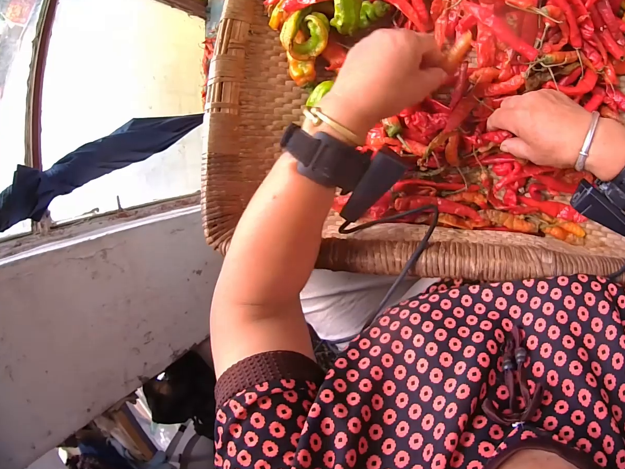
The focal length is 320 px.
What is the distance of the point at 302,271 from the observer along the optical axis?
272 millimetres

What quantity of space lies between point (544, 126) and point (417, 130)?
149mm

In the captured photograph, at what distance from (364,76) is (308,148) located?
0.233 feet

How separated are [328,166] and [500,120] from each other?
171mm

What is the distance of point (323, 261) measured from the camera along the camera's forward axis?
0.312m

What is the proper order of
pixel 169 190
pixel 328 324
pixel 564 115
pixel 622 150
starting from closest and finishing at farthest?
1. pixel 622 150
2. pixel 564 115
3. pixel 328 324
4. pixel 169 190

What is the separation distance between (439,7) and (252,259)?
13.05 inches

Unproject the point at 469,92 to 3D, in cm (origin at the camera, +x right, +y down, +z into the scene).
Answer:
(16.0, -14.8, 28.2)

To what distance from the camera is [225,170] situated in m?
0.351

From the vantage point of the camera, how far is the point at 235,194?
0.357 metres

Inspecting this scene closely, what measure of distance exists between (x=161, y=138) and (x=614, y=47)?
2.778 feet

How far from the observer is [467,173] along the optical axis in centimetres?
33.3

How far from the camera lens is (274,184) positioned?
247mm

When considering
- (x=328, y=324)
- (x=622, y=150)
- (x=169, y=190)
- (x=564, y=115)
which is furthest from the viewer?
(x=169, y=190)

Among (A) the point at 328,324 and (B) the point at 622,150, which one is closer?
(B) the point at 622,150

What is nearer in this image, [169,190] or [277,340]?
[277,340]

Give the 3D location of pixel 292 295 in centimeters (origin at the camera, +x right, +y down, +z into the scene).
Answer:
(-1.8, 5.2, 27.2)

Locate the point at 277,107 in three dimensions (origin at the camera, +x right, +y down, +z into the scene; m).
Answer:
(-0.048, -0.155, 0.374)

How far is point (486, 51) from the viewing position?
263 millimetres

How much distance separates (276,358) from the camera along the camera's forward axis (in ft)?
0.736

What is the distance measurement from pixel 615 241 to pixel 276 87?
0.466 metres

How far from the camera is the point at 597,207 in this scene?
0.197 m
